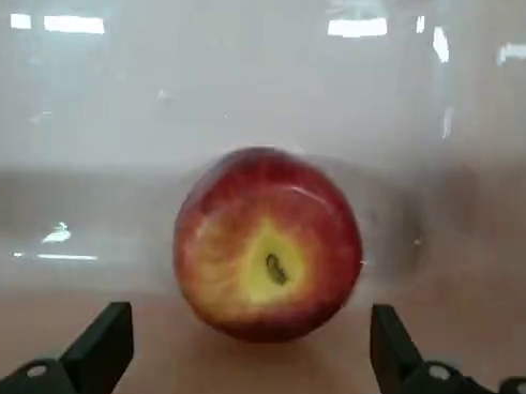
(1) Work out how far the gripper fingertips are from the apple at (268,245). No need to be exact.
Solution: 3cm
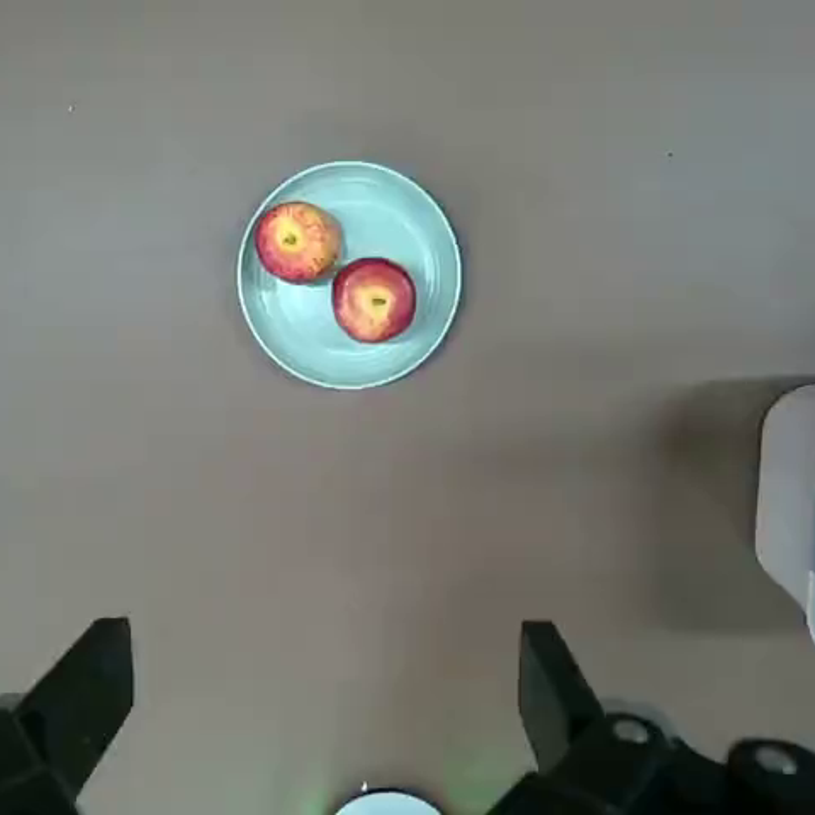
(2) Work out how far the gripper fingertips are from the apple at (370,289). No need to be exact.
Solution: 42cm
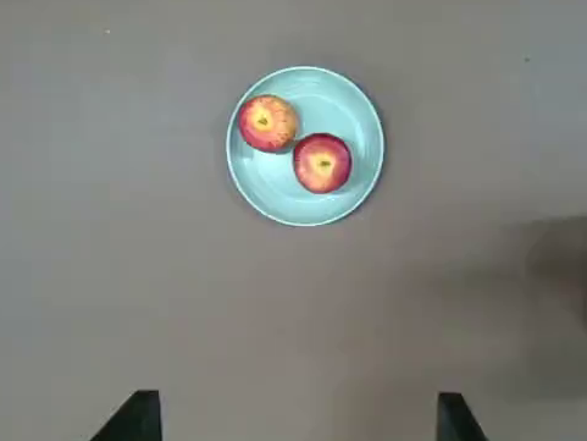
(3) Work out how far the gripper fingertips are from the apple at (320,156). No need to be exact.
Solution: 44cm
